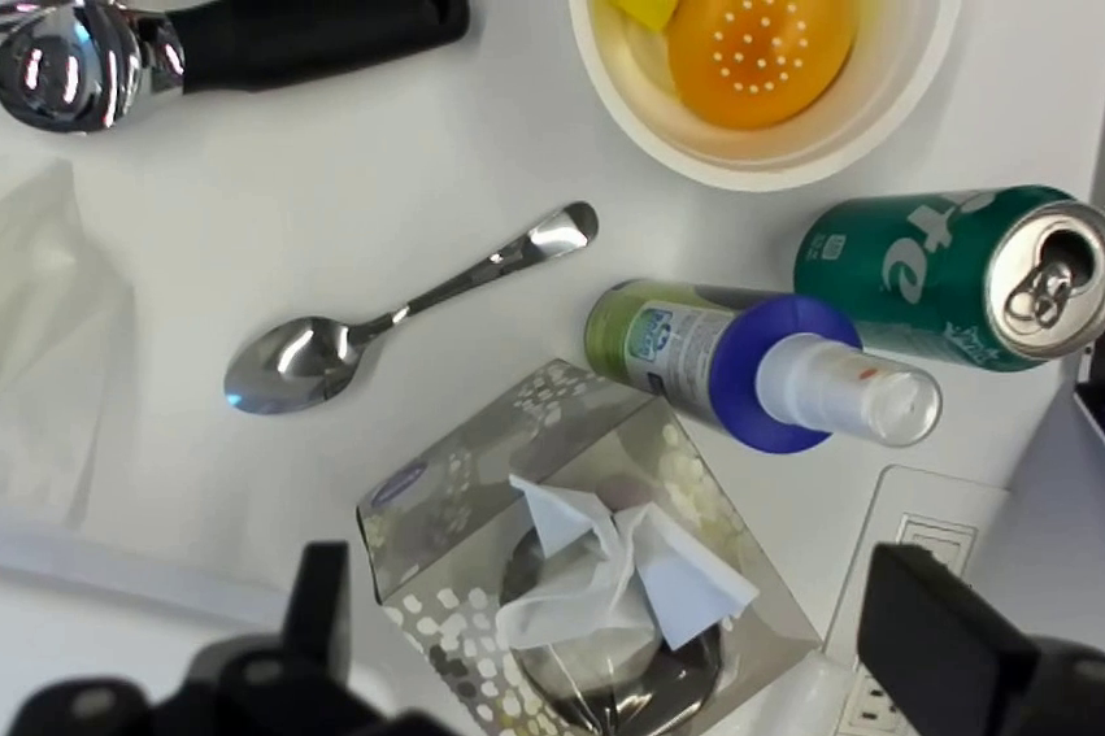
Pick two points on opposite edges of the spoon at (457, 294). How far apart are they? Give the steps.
Actual size: about 17.7 cm
Endpoints: (226, 397), (598, 232)
Apparent size = sqrt((598 - 226)^2 + (397 - 232)^2) = 407 px
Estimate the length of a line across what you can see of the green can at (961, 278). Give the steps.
Actual size: about 6.2 cm
Endpoints: (955, 193), (968, 363)
Apparent size = sqrt((968 - 955)^2 + (363 - 193)^2) = 170 px
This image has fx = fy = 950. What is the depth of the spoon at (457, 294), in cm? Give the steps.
Distance = focal length * actual size / apparent size = 950 * 17.7 / 407 = 41.3 cm
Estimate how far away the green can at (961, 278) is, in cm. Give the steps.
Distance = focal length * actual size / apparent size = 950 * 6.2 / 170 = 34.6 cm
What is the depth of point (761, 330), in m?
0.297
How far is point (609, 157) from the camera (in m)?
0.415
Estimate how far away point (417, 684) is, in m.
0.447
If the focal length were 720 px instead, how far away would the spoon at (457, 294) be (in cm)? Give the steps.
Distance = focal length * actual size / apparent size = 720 * 17.7 / 407 = 31.3 cm
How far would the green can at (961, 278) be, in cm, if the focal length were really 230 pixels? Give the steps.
Distance = focal length * actual size / apparent size = 230 * 6.2 / 170 = 8.4 cm
